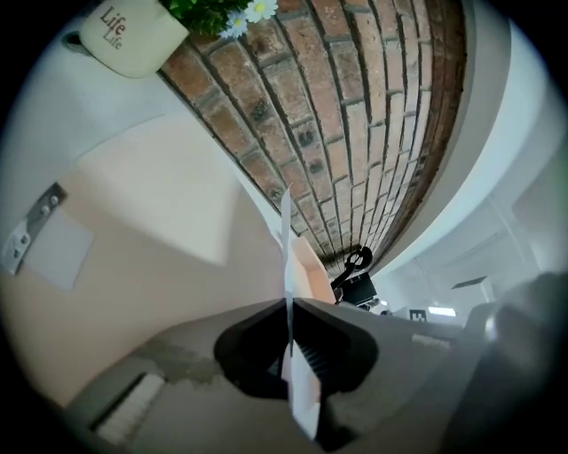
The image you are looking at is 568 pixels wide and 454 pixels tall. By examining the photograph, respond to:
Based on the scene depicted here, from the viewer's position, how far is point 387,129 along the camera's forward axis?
235 millimetres

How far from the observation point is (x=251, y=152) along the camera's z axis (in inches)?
9.31

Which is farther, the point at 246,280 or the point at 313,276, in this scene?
the point at 313,276

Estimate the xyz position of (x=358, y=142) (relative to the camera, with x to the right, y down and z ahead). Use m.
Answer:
(0.164, -0.202, 0.258)

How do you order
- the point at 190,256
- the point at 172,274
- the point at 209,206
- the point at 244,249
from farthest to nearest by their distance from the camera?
the point at 244,249 → the point at 209,206 → the point at 190,256 → the point at 172,274

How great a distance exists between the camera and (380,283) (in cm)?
312.1

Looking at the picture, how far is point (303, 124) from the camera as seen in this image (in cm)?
21.1

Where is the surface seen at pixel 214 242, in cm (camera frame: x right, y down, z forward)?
(-7.6, 1.4, 13.0)

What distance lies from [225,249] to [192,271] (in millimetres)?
51

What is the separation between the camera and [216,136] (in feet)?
0.63

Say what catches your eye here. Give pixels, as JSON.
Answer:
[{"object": "sheet", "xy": [287, 266]}]

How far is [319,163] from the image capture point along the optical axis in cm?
29.0

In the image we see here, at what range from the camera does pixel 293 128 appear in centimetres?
21.4

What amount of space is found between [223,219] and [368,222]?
654mm

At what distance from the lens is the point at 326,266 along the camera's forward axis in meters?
1.04

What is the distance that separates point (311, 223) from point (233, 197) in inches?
13.55

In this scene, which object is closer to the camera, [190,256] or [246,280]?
[190,256]

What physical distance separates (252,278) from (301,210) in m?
0.29
